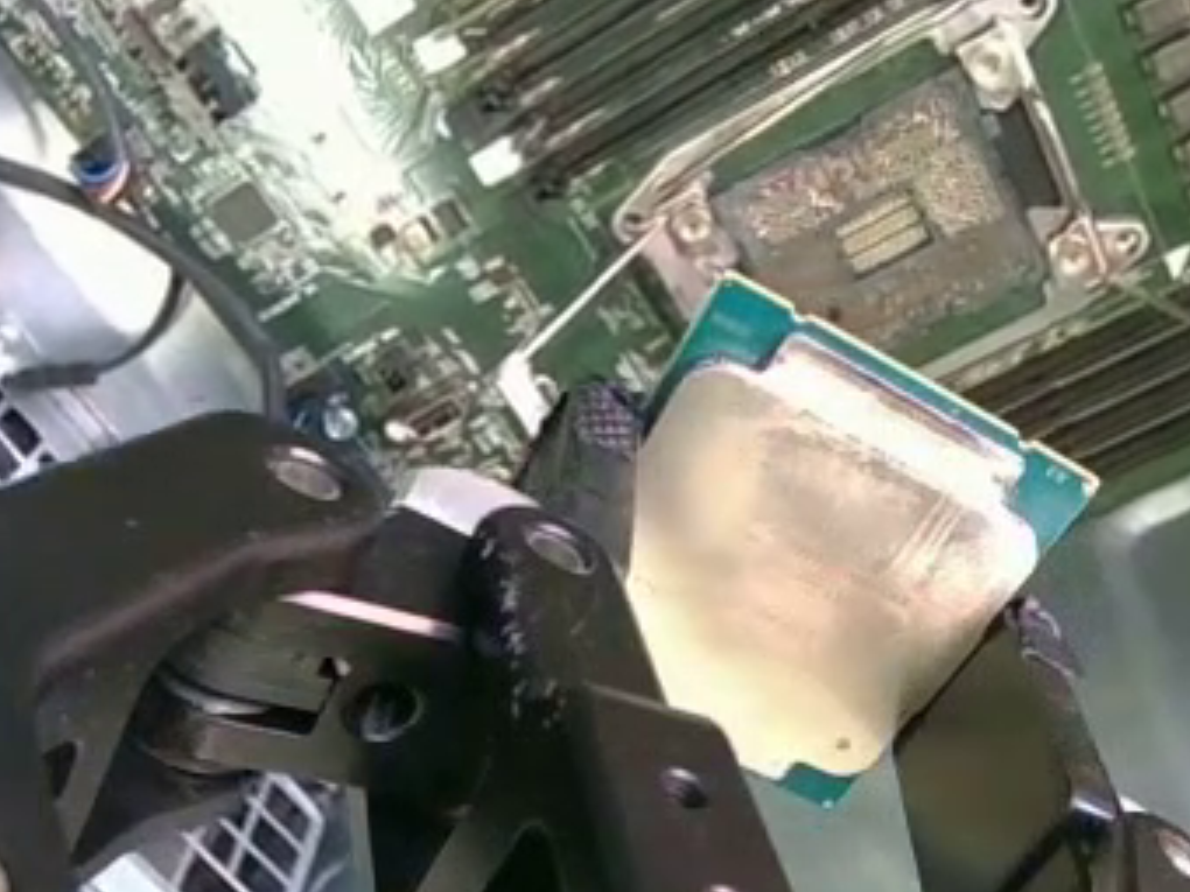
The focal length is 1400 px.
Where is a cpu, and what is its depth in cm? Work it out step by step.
Location: (834, 568)
Endpoints: (654, 396), (963, 659)
Size in the image = √((963 - 654)² + (659 - 396)²) = 406 px
Actual size ≈ 4.2 cm
Distance = focal length · actual size / size in the image = 1400 · 4.2 / 406 = 14.5 cm
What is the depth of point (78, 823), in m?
0.089
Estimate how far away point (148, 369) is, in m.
0.344
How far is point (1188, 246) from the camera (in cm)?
30.7
